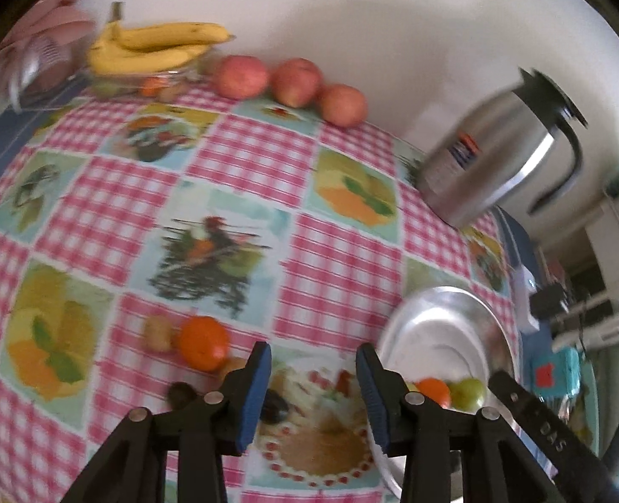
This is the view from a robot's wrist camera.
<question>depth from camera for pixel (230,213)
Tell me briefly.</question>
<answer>Measured from the camera, pixel (230,213) is 23.0 centimeters away.</answer>
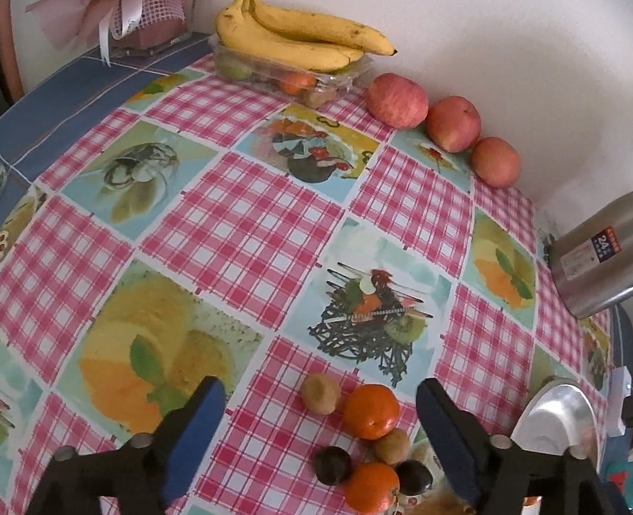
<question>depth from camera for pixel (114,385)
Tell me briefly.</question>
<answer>Measured from the camera, pixel (114,385) is 14.9 centimeters away.</answer>
